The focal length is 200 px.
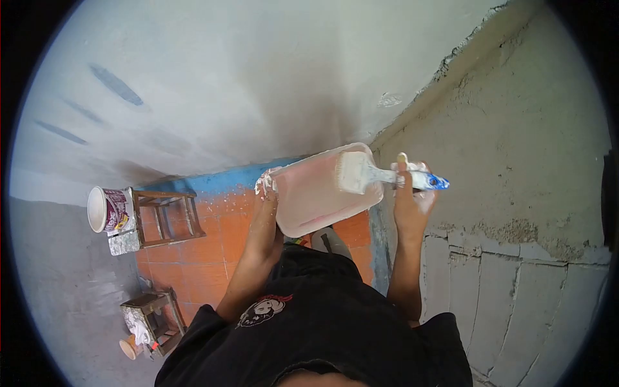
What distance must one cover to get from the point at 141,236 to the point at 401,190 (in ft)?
3.402

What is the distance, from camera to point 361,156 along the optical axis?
0.299 meters

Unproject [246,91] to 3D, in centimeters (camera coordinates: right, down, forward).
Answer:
(-21.5, -34.5, 53.2)

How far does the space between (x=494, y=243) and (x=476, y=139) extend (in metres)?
0.366

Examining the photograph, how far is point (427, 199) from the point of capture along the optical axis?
24.7 centimetres

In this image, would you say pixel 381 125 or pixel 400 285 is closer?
pixel 400 285

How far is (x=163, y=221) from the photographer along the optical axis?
1.225 metres

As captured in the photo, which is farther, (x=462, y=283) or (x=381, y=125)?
(x=381, y=125)

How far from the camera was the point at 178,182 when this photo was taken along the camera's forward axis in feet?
4.319

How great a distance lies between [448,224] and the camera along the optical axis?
73.2 cm

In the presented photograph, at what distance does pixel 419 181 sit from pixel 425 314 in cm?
111.5

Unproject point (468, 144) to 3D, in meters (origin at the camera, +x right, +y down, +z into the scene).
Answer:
(0.561, -0.205, 0.538)

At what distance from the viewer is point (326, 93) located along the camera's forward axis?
0.610 meters

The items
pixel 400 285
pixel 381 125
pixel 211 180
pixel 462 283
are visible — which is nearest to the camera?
pixel 400 285

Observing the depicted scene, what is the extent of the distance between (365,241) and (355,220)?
0.185 metres

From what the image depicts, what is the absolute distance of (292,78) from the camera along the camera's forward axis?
52.9 centimetres

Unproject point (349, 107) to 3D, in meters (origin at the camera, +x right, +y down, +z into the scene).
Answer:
(0.135, -0.359, 0.698)

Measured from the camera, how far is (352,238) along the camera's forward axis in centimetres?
134.2

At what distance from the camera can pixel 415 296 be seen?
31.2 cm

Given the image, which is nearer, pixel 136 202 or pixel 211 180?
pixel 136 202

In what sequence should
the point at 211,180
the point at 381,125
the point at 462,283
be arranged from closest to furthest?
the point at 462,283 < the point at 381,125 < the point at 211,180

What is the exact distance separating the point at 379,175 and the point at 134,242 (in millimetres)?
1006

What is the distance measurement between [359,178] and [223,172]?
1296 millimetres
